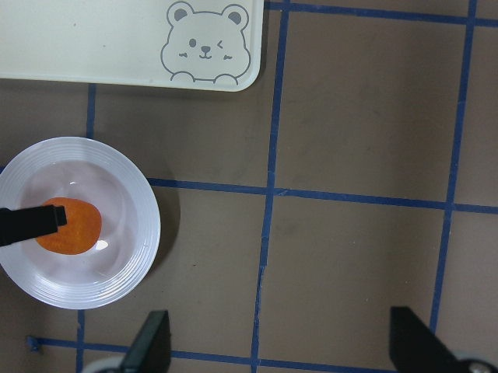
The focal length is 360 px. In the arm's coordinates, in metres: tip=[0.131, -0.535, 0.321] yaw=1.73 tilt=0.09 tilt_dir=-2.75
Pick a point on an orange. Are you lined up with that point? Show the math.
Orange: at (76, 237)
Where the gripper would land: (265, 224)
Error right in the image: about -0.225 m
Error up in the image: about -0.002 m
Image right, in the arm's axes = (cos(yaw), sin(yaw)) = (cos(1.73), sin(1.73)) = (-0.159, 0.987)
Image up, in the arm's axes = (-sin(yaw), cos(yaw)) = (-0.987, -0.159)
Move = error right * image right + error up * image up = -0.225 * (-0.159, 0.987) + (-0.002) * (-0.987, -0.159) = (0.038, -0.222) m
Target = tip + move = (0.131, -0.535) + (0.038, -0.222) = (0.169, -0.757) m
Distance to move = sqrt(0.038^2 + (-0.222)^2) = 0.225 m
Lined up (within 0.02 m)? 0.225 >= 0.02, so no
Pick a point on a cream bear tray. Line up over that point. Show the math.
Cream bear tray: at (198, 44)
Where the gripper would land: (265, 224)
Error right in the image: about -0.081 m
Error up in the image: about 0.237 m
Image right, in the arm's axes = (cos(yaw), sin(yaw)) = (cos(1.73), sin(1.73)) = (-0.159, 0.987)
Image up, in the arm's axes = (-sin(yaw), cos(yaw)) = (-0.987, -0.159)
Move = error right * image right + error up * image up = -0.081 * (-0.159, 0.987) + 0.237 * (-0.987, -0.159) = (-0.221, -0.118) m
Target = tip + move = (0.131, -0.535) + (-0.221, -0.118) = (-0.090, -0.653) m
Distance to move = sqrt((-0.221)^2 + (-0.118)^2) = 0.251 m
Lined up to begin with (within 0.02 m)? 0.251 >= 0.02, so no
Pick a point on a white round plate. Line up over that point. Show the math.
White round plate: at (82, 169)
Where the gripper would land: (265, 224)
Error right in the image: about -0.235 m
Error up in the image: about 0.080 m
Image right, in the arm's axes = (cos(yaw), sin(yaw)) = (cos(1.73), sin(1.73)) = (-0.159, 0.987)
Image up, in the arm's axes = (-sin(yaw), cos(yaw)) = (-0.987, -0.159)
Move = error right * image right + error up * image up = -0.235 * (-0.159, 0.987) + 0.080 * (-0.987, -0.159) = (-0.042, -0.245) m
Target = tip + move = (0.131, -0.535) + (-0.042, -0.245) = (0.089, -0.780) m
Distance to move = sqrt((-0.042)^2 + (-0.245)^2) = 0.249 m
Lined up to begin with (within 0.02 m)? 0.249 >= 0.02, so no
